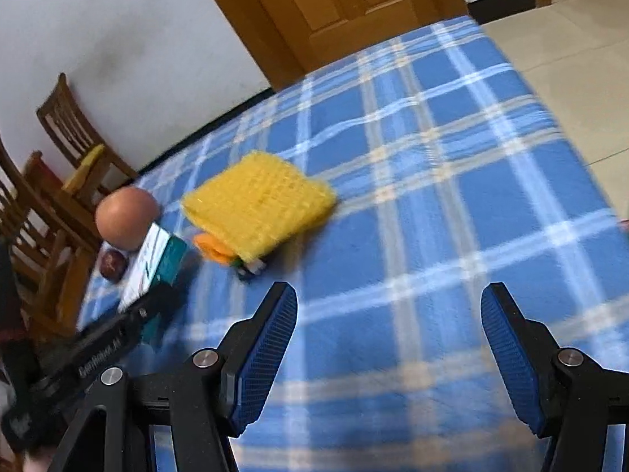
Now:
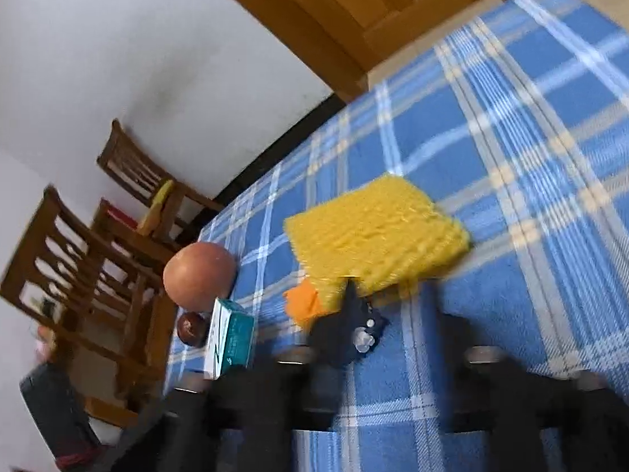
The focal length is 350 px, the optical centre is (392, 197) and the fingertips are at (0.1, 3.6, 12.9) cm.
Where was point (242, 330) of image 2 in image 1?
[175, 252]
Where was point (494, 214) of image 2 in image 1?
[366, 180]
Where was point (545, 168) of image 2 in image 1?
[411, 150]
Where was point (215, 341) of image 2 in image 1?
[147, 260]
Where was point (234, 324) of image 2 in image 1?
[170, 245]
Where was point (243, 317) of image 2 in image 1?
[178, 241]
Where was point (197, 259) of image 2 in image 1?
[129, 201]
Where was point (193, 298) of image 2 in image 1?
[120, 235]
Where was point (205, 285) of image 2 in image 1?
[133, 223]
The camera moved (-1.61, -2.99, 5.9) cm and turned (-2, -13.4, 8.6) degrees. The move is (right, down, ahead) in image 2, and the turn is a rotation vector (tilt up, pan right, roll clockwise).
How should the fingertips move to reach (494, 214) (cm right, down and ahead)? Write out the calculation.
Match in image 1: (366, 180)
Lens distortion: small
Corrected for the turn = (366, 180) rotated by (2, 13.4, -8.6) degrees = (445, 165)
Parallax in x = 445 − 494 = -49 px
Pixels from centre = 445 − 392 = 53 px
Depth = (focal length × move right − pixels from centre × move ahead) ÷ parallax = (350 × (-1.61) − 53 × 5.9) ÷ (-49) = (-563.5 − 312.7) ÷ (-49) = -876.2 ÷ (-49) = 17.9 cm
Right of the camera ≈ 5.4 cm
Down from the camera ≈ 0.9 cm
From the fingertips = (right, down, depth) − fingertips = (5.4, 0.9, 17.9) − (0.1, 3.6, 12.9) = (5.3, -2.7, 5.0) cm
Between the fingers? no
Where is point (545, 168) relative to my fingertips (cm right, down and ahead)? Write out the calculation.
Match in image 1: (411, 150)
Lens distortion: too large to triangulate
Estimated depth ≈ 16.3 cm
Right of the camera ≈ 7.7 cm
Down from the camera ≈ -1.5 cm
From the fingertips = (right, down, depth) − fingertips = (7.7, -1.5, 16.3) − (0.1, 3.6, 12.9) = (7.6, -5.1, 3.4) cm
Between the fingers? no
